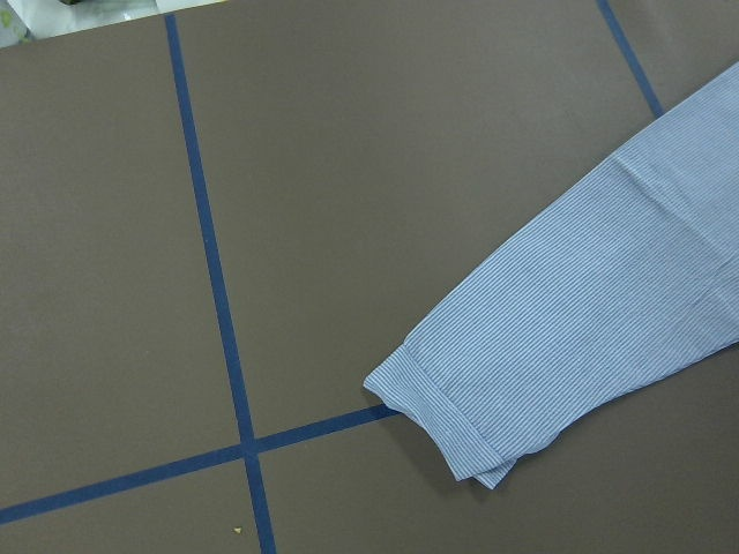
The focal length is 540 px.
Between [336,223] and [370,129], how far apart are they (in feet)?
0.302

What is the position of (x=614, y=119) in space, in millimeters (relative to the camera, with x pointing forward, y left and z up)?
(470, -214, 141)

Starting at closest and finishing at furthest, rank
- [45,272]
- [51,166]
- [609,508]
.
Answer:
[609,508] < [45,272] < [51,166]

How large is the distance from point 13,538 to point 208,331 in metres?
0.189

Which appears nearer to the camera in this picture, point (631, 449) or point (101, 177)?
point (631, 449)

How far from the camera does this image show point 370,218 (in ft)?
1.441

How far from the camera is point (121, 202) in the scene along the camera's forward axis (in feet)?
1.450

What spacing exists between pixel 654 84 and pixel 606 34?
6.6 centimetres

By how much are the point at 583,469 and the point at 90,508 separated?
0.347 metres

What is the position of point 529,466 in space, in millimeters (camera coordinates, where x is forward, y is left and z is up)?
(383, -114, -133)

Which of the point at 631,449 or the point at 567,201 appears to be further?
the point at 567,201

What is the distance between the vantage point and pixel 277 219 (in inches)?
17.25

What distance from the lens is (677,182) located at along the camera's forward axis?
1.476 ft

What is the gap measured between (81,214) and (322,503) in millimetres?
299

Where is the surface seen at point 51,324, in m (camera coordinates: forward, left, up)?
(0.410, 0.244, -0.034)

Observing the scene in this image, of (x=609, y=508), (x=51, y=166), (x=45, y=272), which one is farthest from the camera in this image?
(x=51, y=166)

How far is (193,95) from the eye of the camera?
0.474 meters

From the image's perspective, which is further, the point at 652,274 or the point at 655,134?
the point at 655,134

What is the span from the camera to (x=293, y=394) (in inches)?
15.60

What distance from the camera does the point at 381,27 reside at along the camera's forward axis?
0.498 meters

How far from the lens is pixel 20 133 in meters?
0.461

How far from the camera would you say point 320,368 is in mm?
402

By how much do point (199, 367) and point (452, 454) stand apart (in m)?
0.195
